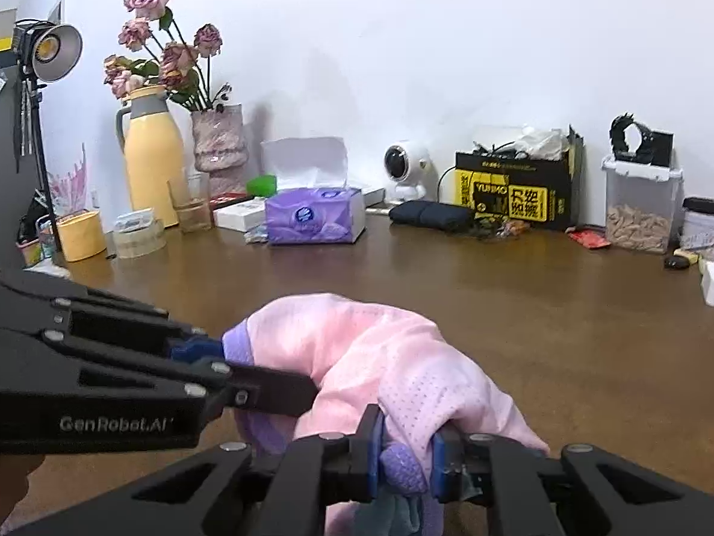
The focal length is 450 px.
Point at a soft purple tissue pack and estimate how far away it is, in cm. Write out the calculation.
Position in the image: (313, 208)
Endpoints: (311, 138), (316, 243)
Span in the image = √((316 − 311)² + (243 − 138)²) = 105 px
Physical span ≈ 15.5 cm
Depth = focal length × physical span / span in the image = 450 × 15.5 / 105 = 66.4 cm
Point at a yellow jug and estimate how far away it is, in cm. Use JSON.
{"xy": [153, 145], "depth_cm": 78.4}
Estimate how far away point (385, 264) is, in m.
0.565
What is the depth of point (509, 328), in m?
0.403
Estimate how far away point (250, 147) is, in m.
1.057
